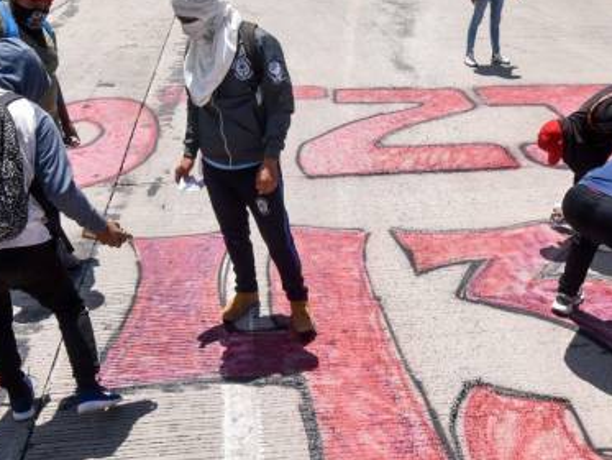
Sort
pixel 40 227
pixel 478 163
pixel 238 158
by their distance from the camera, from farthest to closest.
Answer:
1. pixel 478 163
2. pixel 238 158
3. pixel 40 227

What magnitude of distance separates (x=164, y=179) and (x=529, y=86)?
463cm

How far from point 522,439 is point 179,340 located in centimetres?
191

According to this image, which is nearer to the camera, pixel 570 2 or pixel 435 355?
pixel 435 355

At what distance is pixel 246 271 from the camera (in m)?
4.09

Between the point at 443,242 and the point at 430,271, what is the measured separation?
441 mm

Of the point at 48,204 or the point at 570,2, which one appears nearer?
the point at 48,204

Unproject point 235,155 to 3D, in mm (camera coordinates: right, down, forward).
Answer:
(-348, -369, 3631)

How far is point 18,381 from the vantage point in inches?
133

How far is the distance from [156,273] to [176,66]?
17.1ft

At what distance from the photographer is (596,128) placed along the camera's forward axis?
156 inches

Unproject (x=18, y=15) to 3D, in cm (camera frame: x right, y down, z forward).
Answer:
(-184, -137, 472)

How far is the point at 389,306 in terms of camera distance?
14.2 ft

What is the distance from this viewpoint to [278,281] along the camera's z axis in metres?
4.64

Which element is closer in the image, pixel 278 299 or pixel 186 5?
pixel 186 5

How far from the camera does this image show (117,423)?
347cm

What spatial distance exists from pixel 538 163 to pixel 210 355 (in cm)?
376

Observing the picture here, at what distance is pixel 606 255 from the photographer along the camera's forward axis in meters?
4.89

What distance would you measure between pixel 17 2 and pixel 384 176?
3.08 metres

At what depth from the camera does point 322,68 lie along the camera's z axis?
9282 millimetres

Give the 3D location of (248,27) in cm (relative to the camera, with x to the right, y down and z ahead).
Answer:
(-28, -98, 357)

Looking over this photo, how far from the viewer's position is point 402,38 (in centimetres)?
1069

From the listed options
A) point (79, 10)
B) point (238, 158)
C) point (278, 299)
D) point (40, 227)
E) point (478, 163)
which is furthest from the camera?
point (79, 10)
